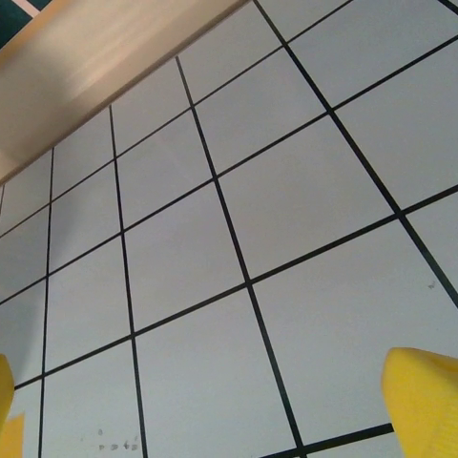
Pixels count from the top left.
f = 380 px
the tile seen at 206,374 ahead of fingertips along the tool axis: 10.7 centimeters
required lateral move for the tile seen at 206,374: right
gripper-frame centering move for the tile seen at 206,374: 1.1 centimeters to the right / 11.6 centimeters down
